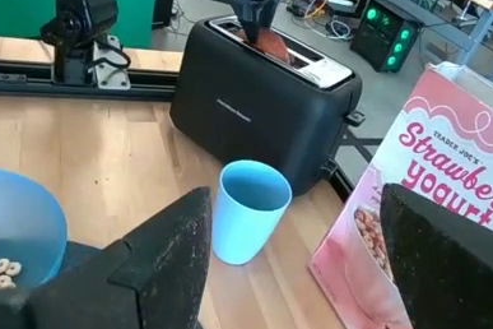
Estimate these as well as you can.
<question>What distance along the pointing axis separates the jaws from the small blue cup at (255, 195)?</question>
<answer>Approximately 0.325 meters</answer>
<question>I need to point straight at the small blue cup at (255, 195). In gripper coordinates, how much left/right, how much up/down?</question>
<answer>Left: 0.007 meters, down: 0.176 meters</answer>
